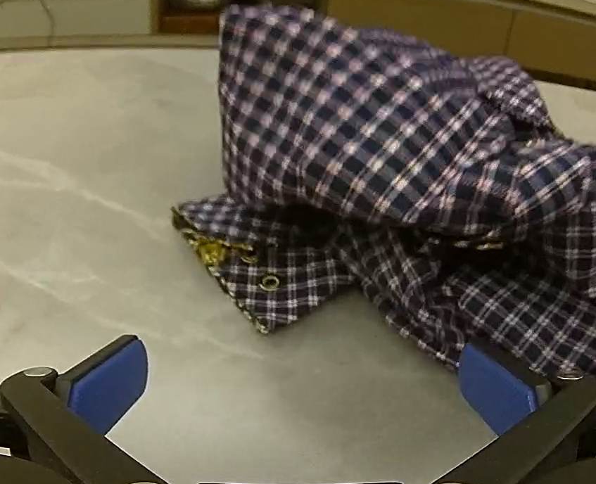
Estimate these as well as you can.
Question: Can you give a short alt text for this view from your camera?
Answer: Crumpled fabric on a table before a gripper

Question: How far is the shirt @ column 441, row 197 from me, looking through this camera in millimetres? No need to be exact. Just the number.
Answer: 194

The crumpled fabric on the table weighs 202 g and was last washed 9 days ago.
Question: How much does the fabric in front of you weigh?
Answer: The fabric weighs 202 g.

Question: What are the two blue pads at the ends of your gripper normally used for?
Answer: They are used for gripping and holding objects.

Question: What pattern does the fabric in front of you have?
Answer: It has a checked plaid pattern of dark and light lines.

